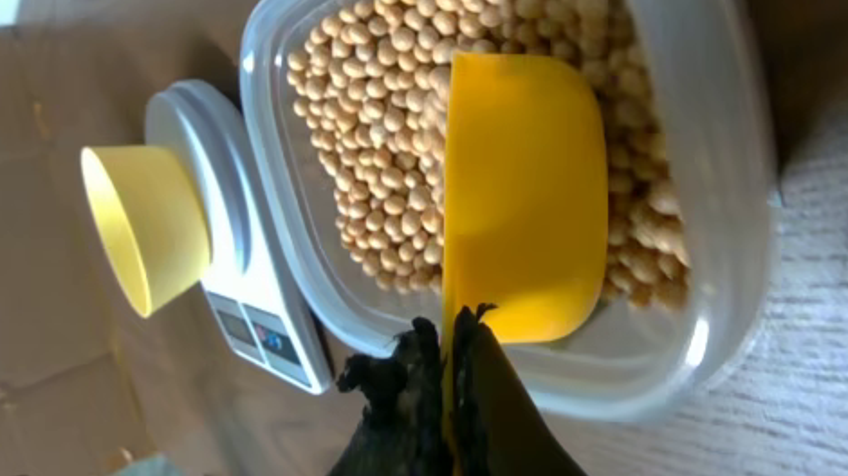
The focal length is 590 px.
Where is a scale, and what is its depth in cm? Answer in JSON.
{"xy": [195, 127], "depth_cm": 35.7}
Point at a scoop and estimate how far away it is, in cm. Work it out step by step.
Position in the image: (525, 168)
Endpoints: (525, 56), (525, 341)
Apparent size = 341 - 56 = 285 px
True size ≈ 5.8 cm
Depth = focal length · true size / apparent size = 590 · 5.8 / 285 = 12.0 cm
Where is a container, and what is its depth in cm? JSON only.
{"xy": [617, 374], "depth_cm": 11.6}
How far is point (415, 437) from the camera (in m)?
0.07
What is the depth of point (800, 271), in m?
0.15
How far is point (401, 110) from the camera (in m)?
0.18
